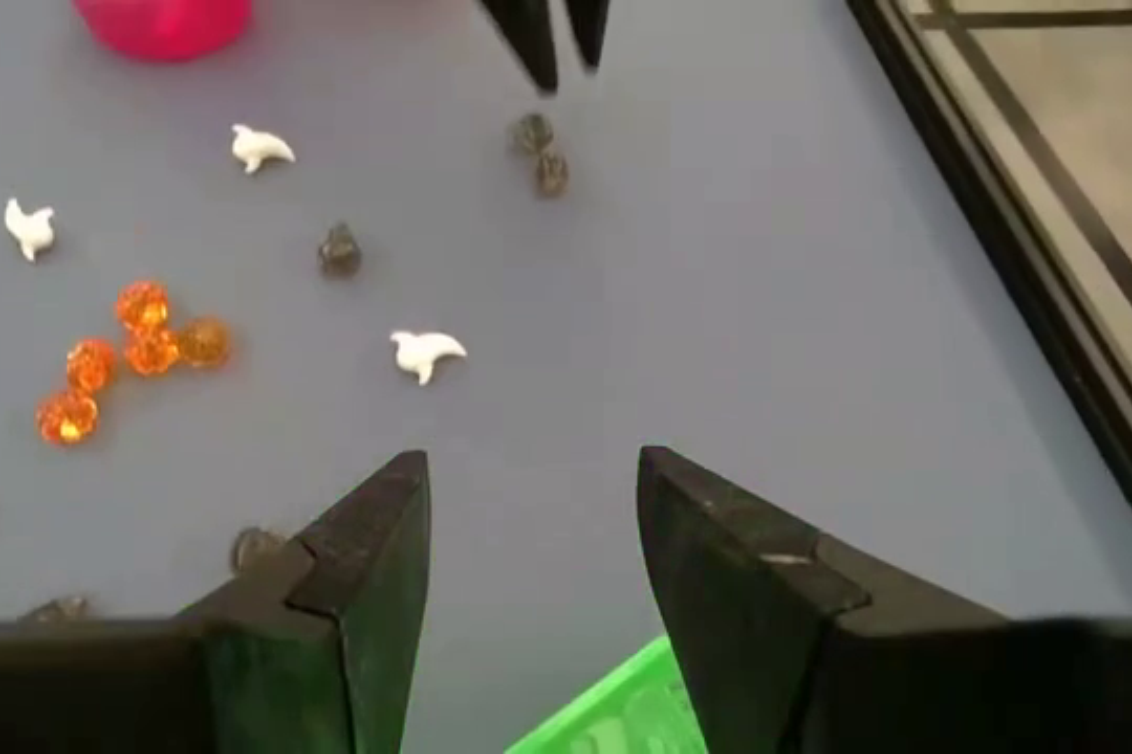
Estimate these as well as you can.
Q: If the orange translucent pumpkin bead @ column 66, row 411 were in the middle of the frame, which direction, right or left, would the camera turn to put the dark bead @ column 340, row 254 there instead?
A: right
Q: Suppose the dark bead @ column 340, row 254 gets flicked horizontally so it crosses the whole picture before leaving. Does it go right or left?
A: right
